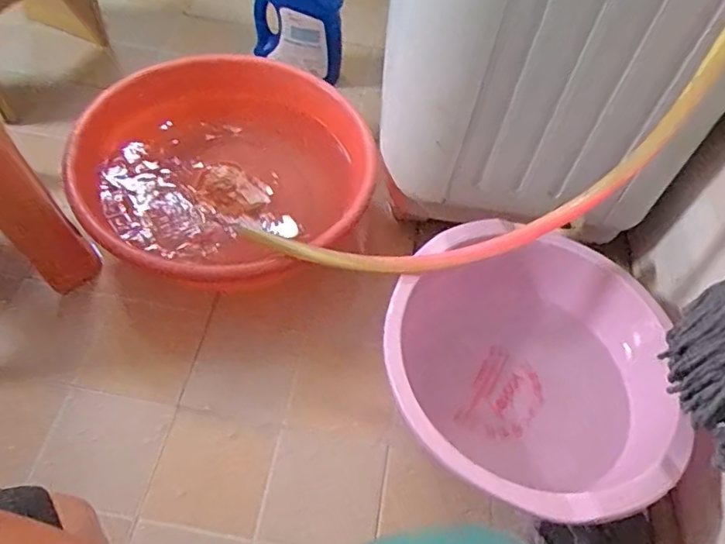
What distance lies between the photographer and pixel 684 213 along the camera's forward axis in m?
0.87

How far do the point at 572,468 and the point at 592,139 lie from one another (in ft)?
1.47

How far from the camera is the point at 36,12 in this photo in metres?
1.08

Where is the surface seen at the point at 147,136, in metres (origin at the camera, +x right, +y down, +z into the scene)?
(-0.379, -0.239, 1.011)

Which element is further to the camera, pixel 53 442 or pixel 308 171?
pixel 308 171

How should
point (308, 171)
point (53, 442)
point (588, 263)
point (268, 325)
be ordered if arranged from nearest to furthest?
point (53, 442) < point (588, 263) < point (268, 325) < point (308, 171)

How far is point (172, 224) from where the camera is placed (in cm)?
85.0

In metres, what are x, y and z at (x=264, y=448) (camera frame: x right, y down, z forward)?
(-0.134, 0.241, 0.784)

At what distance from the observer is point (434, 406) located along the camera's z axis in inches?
32.68

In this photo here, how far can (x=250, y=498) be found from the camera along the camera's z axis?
76.3 centimetres

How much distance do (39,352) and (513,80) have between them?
2.484 feet

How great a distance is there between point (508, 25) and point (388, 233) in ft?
1.56

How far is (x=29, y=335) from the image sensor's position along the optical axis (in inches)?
32.91

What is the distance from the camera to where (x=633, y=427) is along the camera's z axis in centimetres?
77.8

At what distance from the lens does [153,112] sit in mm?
986

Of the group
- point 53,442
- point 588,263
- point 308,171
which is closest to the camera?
point 53,442

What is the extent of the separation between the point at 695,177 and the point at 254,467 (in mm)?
759

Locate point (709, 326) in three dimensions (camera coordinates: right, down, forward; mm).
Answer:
(338, 53, 559)

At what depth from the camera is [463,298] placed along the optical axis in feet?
2.81

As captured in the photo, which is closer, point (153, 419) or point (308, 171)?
point (153, 419)

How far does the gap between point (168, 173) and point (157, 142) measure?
0.12m

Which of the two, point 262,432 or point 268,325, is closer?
point 262,432

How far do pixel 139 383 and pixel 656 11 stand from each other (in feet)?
2.71
